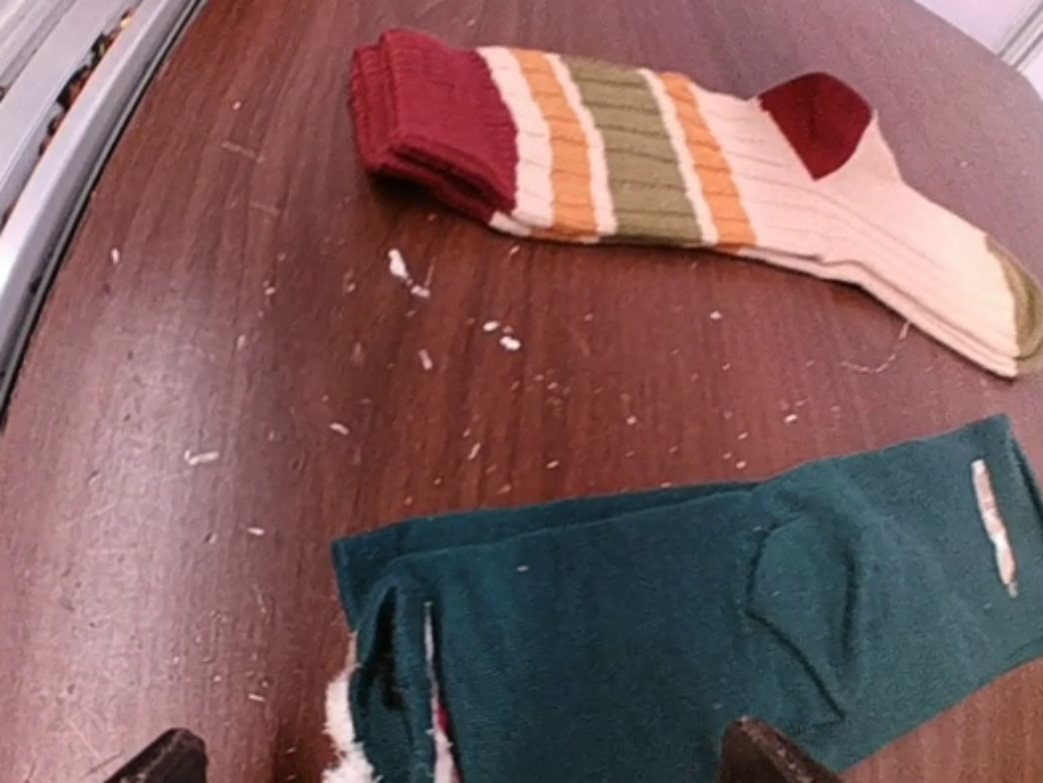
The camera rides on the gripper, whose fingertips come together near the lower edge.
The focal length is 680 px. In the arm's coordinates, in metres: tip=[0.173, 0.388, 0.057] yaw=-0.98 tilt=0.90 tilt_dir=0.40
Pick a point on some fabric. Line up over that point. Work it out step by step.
Fabric: at (542, 144)
Spot straight below the gripper: (428, 764)
Gap right in the picture: about 0.035 m
Gap up in the picture: about 0.173 m
Picture right, in the arm's axes = (cos(yaw), sin(yaw)) = (cos(-0.98), sin(-0.98)) = (0.557, -0.830)
Picture up, in the arm's axes = (-sin(yaw), cos(yaw)) = (0.830, 0.557)
Move = gap right * picture right + gap up * picture up = 0.035 * (0.557, -0.830) + 0.173 * (0.830, 0.557) = (0.163, 0.067) m
Target = tip + move = (0.173, 0.388) + (0.163, 0.067) = (0.336, 0.455) m
Length of the move = sqrt(0.163^2 + 0.067^2) = 0.176 m
Already lined up (within 0.02 m)? 0.176 >= 0.02, so no
